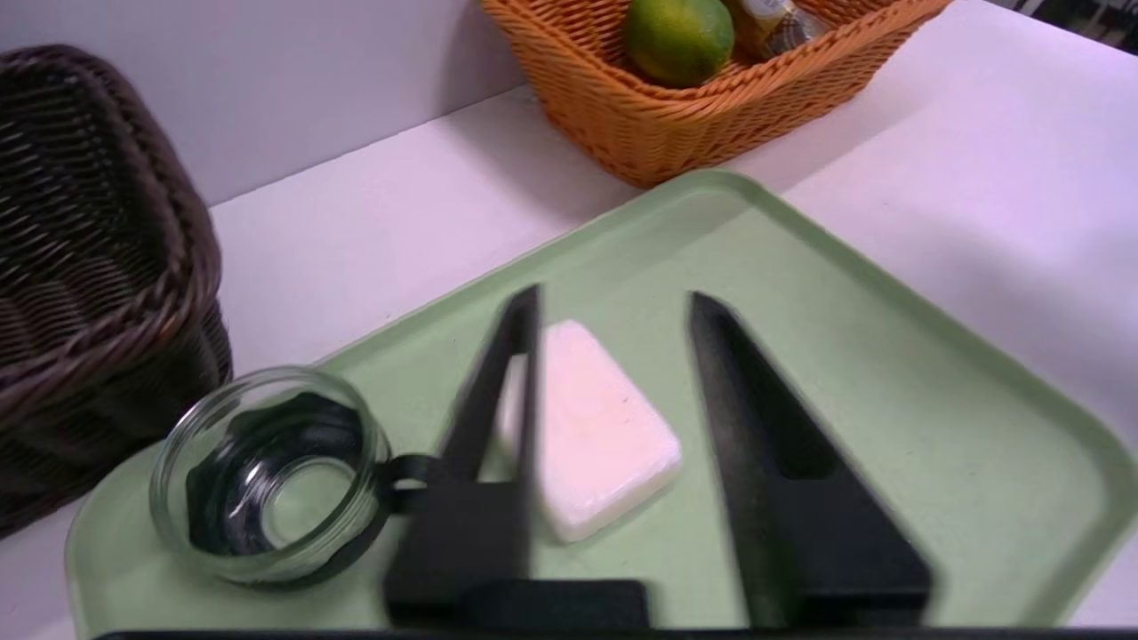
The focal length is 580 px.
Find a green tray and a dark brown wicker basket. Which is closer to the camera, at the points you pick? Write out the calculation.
Green tray: at (997, 469), depth ≈ 24.8 cm
Dark brown wicker basket: at (112, 332), depth ≈ 17.4 cm
Depths: 17.4 < 24.8
Answer: dark brown wicker basket
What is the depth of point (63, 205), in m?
0.291
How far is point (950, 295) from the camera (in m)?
0.313
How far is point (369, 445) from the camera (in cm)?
20.6
